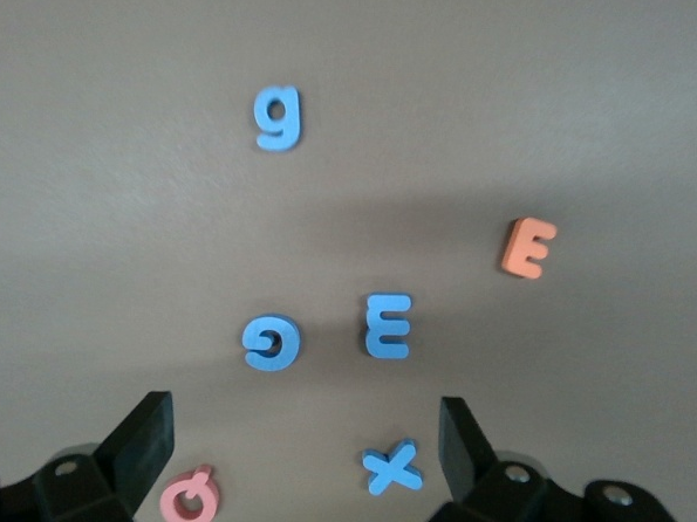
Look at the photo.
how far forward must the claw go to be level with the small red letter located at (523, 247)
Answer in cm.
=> That'd be 9.2 cm.
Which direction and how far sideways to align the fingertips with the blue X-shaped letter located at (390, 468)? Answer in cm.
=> Just about 4.3 cm right.
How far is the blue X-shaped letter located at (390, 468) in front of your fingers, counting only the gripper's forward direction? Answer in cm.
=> About 9.3 cm along the axis.
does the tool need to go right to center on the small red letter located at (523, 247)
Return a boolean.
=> True
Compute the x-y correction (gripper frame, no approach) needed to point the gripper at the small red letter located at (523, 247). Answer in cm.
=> It's 11.4 cm right and 5.4 cm up.
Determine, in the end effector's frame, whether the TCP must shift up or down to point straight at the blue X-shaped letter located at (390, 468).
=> It's down.
